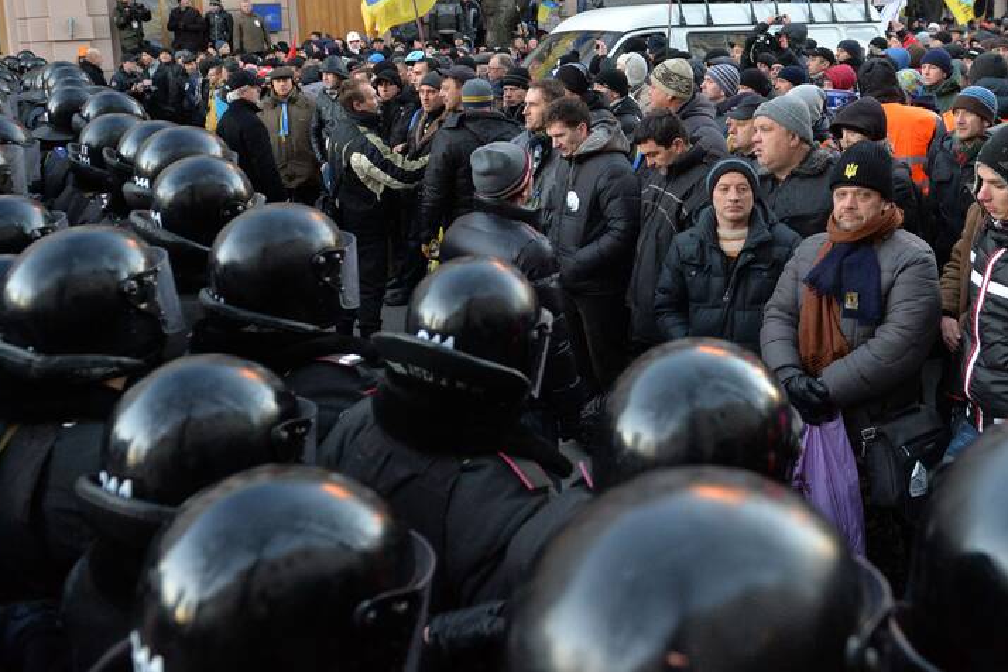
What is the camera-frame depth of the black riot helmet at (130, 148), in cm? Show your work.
Opposite edges: (165, 120), (115, 178)
Real span parallel to the image plane: about 36.4 cm
Span in pixels = sqrt((165 - 115)^2 + (178 - 120)^2) = 77 px
Focal length: about 1030 px
Depth = focal length * real span / span in pixels = 1030 * 36.4 / 77 = 486.9 cm
